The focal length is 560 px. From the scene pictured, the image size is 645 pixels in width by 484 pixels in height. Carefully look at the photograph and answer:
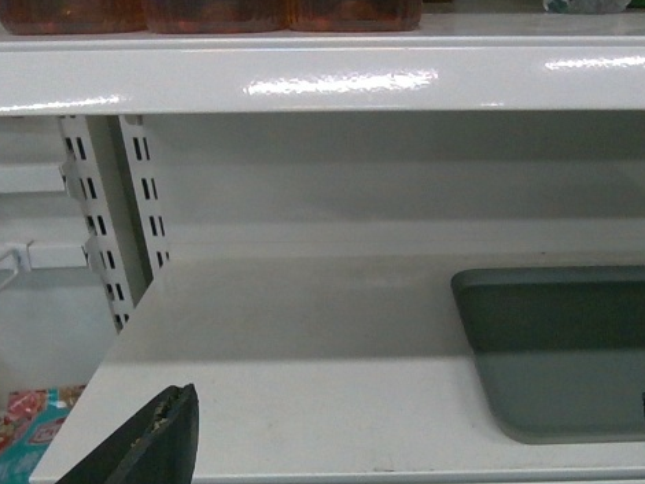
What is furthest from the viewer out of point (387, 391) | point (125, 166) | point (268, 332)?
point (125, 166)

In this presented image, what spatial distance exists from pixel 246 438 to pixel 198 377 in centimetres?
9.4

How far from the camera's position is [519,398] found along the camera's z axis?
44.3 cm

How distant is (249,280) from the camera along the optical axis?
645mm

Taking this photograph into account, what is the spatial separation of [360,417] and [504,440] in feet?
0.372

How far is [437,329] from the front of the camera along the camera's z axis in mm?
540

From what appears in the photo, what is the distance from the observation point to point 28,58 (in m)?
0.251

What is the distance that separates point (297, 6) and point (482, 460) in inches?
12.85

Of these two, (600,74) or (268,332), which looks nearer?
(600,74)

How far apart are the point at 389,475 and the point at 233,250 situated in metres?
0.376

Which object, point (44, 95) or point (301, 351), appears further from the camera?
point (301, 351)

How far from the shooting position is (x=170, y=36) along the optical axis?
10.26 inches

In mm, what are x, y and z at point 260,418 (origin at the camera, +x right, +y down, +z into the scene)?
(-50, 143, 447)

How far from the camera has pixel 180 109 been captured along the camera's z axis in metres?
0.251

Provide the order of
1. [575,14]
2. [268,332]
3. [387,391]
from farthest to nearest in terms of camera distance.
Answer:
[268,332]
[387,391]
[575,14]

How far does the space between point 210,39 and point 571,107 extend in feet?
0.522

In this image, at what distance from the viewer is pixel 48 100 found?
0.834ft

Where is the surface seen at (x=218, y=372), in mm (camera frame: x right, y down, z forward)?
(-93, 118, 506)

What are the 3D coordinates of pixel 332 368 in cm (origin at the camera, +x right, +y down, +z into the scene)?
(0.9, 11.5, 50.0)

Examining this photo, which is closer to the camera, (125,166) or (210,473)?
(210,473)

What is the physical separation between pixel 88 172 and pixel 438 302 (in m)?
0.417

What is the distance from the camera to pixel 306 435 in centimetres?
42.8

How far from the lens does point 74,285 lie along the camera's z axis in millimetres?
720
